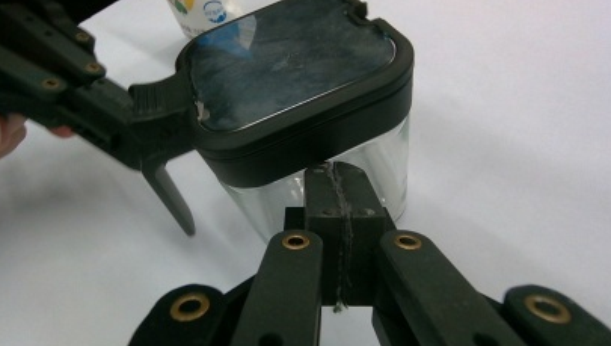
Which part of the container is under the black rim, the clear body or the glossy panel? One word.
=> Body
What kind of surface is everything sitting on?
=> It's a plain white, smooth surface, likely a tabletop.
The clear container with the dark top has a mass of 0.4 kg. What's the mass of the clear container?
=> Its mass is 0.4 kg.
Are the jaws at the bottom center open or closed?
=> They're closed, with the two fingers pressed together.
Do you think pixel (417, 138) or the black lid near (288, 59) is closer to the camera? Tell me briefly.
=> I'd say the black lid near (288, 59).
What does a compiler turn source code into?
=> Machine code or another lower-level form
